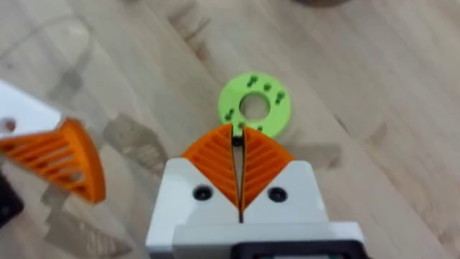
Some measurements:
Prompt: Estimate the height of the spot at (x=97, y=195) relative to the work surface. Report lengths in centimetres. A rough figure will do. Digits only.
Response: 16

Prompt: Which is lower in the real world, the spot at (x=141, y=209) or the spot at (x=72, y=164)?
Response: spot at (x=141, y=209)

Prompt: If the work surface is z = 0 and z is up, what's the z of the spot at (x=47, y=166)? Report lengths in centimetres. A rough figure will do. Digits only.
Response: 17

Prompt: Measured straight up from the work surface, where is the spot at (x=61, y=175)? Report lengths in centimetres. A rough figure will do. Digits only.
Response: 17

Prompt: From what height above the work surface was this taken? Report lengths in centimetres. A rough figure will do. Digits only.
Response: 34

